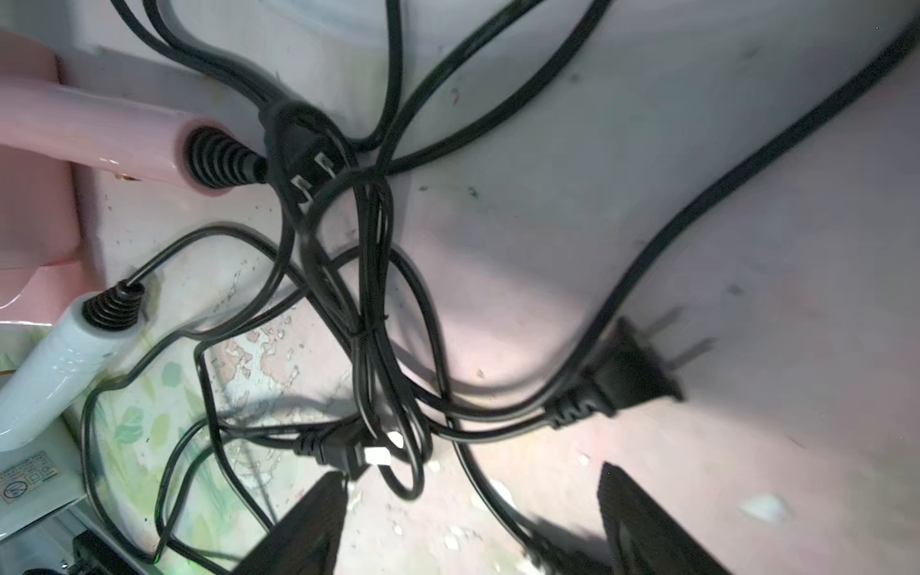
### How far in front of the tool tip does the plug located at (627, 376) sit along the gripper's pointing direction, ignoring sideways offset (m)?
Estimated 0.030 m.

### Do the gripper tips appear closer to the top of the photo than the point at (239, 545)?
Yes.

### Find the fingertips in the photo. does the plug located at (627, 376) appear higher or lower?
The plug located at (627, 376) is higher in the photo.

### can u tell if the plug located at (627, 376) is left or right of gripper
Right, judging by the image.

